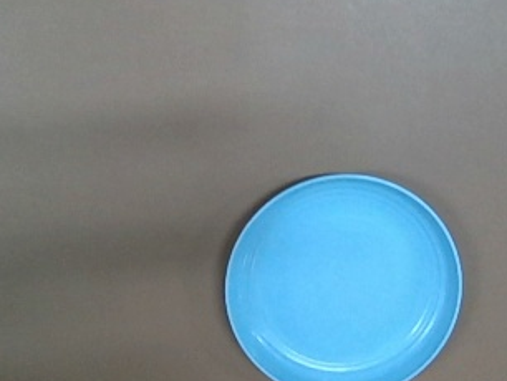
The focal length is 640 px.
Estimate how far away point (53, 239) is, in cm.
53.3
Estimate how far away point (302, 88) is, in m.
0.525
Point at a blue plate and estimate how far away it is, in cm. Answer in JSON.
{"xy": [343, 282], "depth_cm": 54.8}
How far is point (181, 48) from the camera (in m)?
0.514
